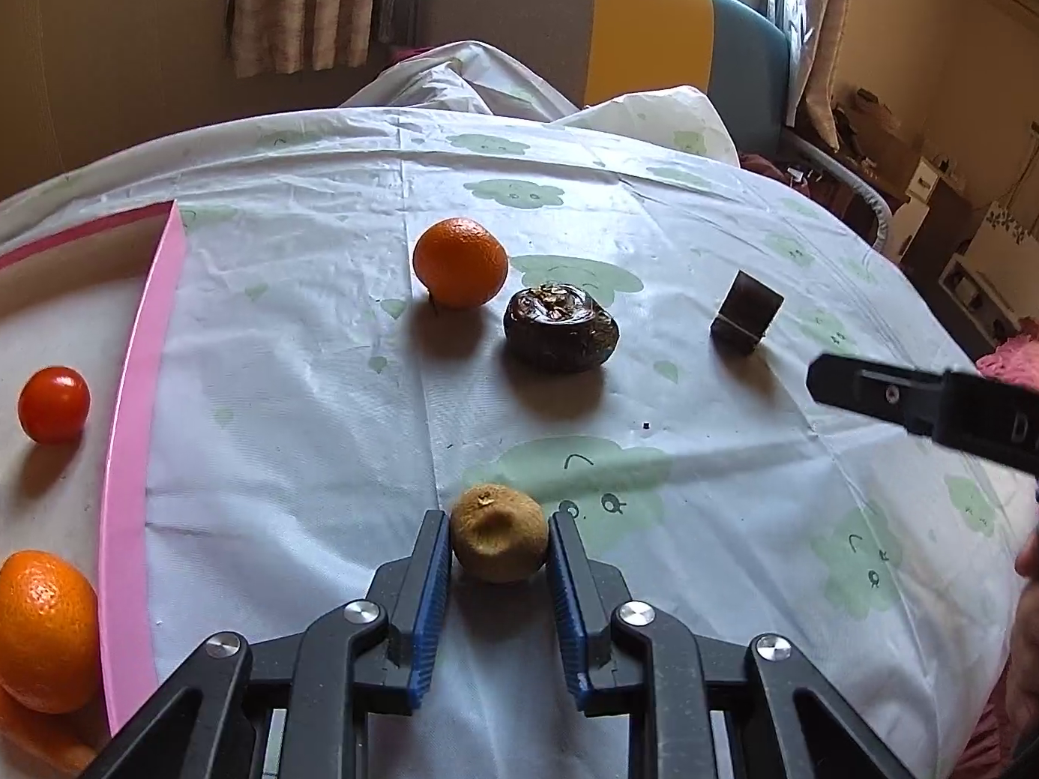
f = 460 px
The small brown fruit @ x=498, y=532 width, in centimetres? Roughly is fine. Answer in a sentence.
The real-world width of the small brown fruit @ x=498, y=532 is close to 2 centimeters.
How far should the jaws open to grab the dark wrinkled fruit @ x=561, y=328, in centimetres? Roughly is fine. Answer in a sentence.
The dark wrinkled fruit @ x=561, y=328 is approximately 4 centimeters in width.
Figure out whether the pink-rimmed tray @ x=133, y=405 or the dark wrinkled fruit @ x=561, y=328 is nearer the camera. Answer in a sentence.
Comparing the dark wrinkled fruit @ x=561, y=328 with the pink-rimmed tray @ x=133, y=405, the nearer to the camera is the pink-rimmed tray.
